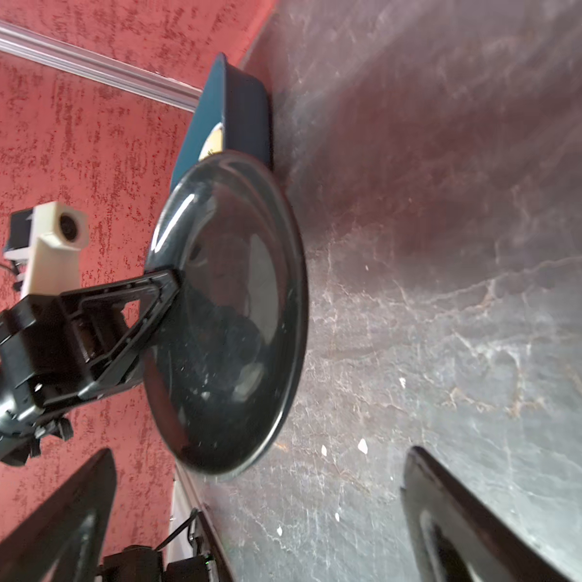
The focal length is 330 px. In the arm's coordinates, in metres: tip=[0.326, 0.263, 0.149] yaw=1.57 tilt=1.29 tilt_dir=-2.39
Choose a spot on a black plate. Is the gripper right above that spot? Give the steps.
Black plate: pixel (227, 312)
Where the gripper would land: (530, 441)
Offset right in the image ≈ -0.069 m
Offset up in the image ≈ 0.059 m
Image right, in the arm's axes = (cos(yaw), sin(yaw)) = (cos(1.57), sin(1.57)) = (0.001, 1.000)
Image up, in the arm's axes = (-sin(yaw), cos(yaw)) = (-1.000, 0.001)
Move = offset right × image right + offset up × image up = -0.069 × (0.001, 1.000) + 0.059 × (-1.000, 0.001) = (-0.059, -0.069) m
Goal = tip + move = (0.326, 0.263) + (-0.059, -0.069) = (0.267, 0.194) m
Distance to move = √((-0.059)² + (-0.069)²) = 0.091 m
Lined up (within 0.02 m)? 0.091 ≥ 0.02, so no
